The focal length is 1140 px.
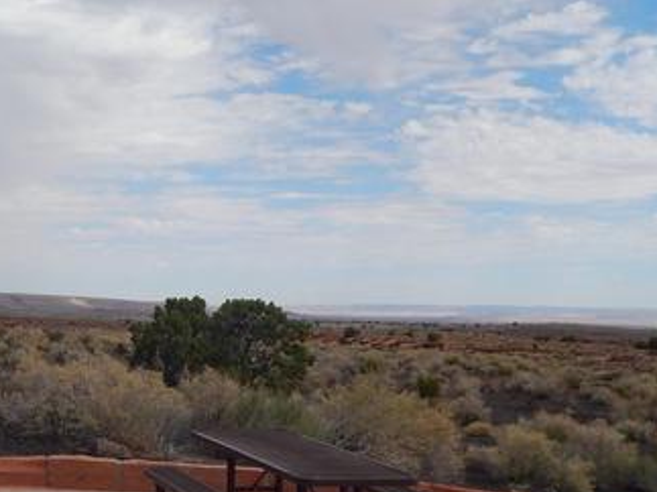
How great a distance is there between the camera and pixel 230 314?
61.2 ft

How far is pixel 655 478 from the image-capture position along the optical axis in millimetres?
13222

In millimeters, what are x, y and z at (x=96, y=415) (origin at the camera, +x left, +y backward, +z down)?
(2344, -11352, 1720)

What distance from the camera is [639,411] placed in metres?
23.9

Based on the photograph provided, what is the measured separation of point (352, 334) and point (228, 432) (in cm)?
5796

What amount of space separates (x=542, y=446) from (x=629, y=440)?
282 inches

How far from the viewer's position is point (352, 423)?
12587 millimetres

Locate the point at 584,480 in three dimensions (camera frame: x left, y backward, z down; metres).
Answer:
(-2.59, -11.85, 2.40)

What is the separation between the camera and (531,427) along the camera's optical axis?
1677cm

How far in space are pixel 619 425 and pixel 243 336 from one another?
6643 millimetres

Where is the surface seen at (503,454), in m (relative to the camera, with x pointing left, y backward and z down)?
(-1.91, -12.72, 2.30)

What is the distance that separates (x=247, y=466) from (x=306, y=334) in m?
9.18

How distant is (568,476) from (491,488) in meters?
0.81

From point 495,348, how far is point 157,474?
155 ft

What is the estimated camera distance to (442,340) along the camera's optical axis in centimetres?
6311

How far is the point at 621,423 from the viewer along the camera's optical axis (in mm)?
20236

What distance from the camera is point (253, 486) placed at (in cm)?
892

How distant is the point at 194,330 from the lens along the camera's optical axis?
18292mm
